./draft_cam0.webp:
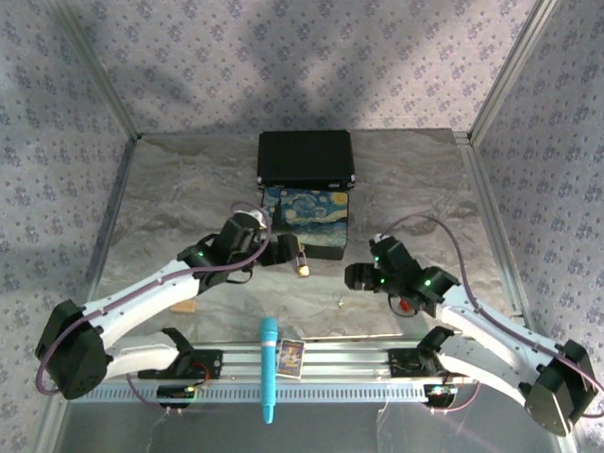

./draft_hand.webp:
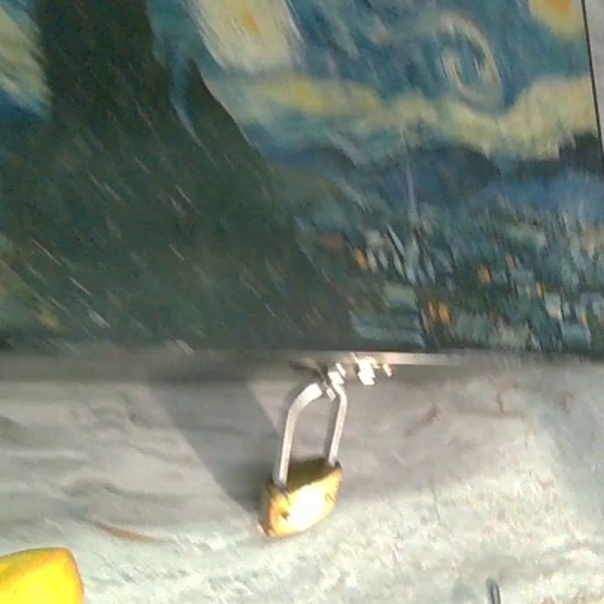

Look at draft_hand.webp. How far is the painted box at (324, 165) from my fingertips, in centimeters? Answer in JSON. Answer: {"result_cm": 11.2}
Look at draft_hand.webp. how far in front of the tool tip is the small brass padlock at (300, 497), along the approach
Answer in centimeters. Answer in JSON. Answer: {"result_cm": 10.1}
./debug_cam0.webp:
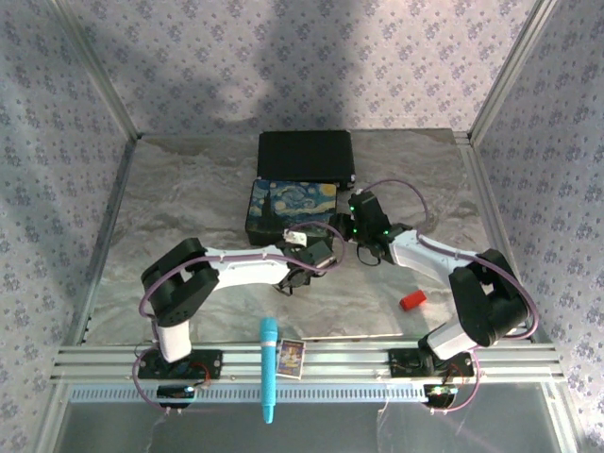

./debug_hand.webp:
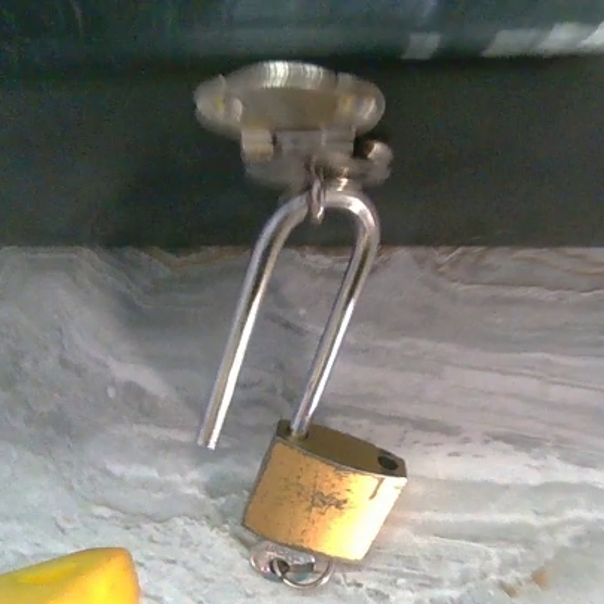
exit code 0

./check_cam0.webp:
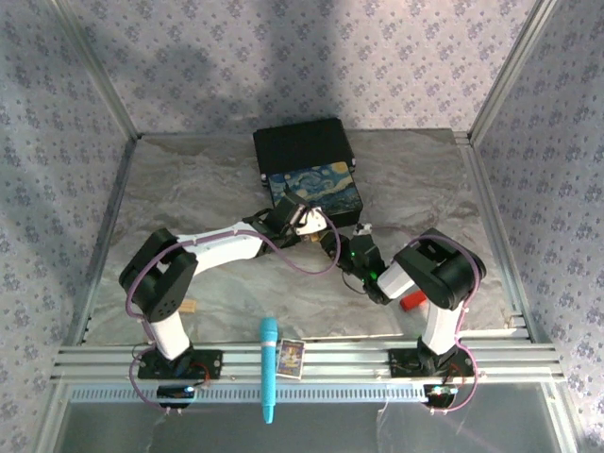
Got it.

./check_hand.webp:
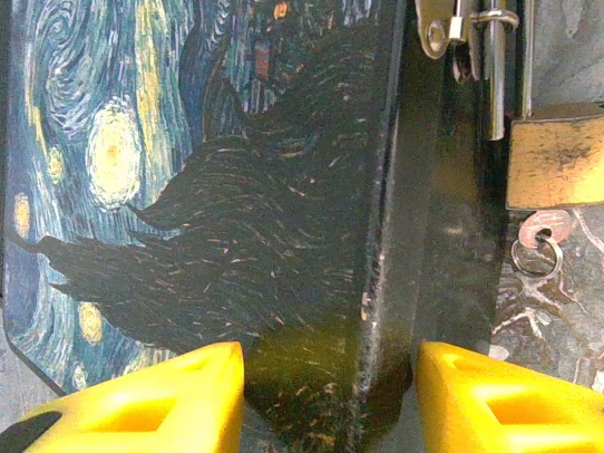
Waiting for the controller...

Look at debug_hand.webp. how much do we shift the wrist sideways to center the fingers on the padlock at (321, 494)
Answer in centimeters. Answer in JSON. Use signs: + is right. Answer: {"right_cm": -1.0}
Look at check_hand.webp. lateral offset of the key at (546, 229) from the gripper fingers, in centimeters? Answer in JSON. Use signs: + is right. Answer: {"right_cm": 6.6}
